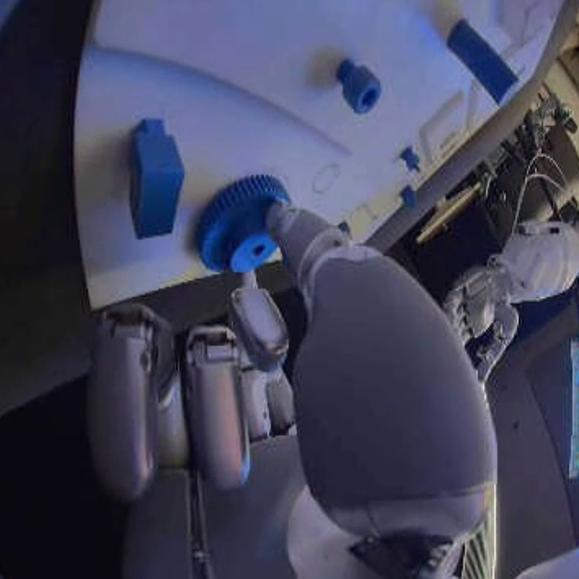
The surface at (336, 147) sits 12.7 centimetres from the camera.
The camera sees the surface at (315, 160) at a depth of 12.7 centimetres.
The camera is separated from the surface at (183, 229) by 10.7 centimetres.
The actual distance between the surface at (437, 123) and the surface at (419, 126) is close to 1.9 centimetres.
